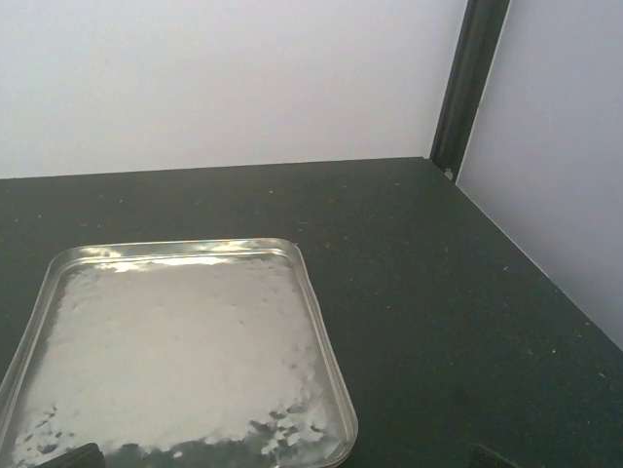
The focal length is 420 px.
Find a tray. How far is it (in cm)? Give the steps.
Position in the image: (173, 368)
Endpoints: (16, 353), (332, 353)
Size in the image = 332 − 16 = 316 px
Actual size ≈ 18.7 cm
Distance from the camera = focal length × actual size / size in the image = 420 × 18.7 / 316 = 24.9 cm
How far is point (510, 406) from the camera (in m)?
0.237
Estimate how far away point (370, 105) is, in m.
0.490
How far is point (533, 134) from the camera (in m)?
0.406
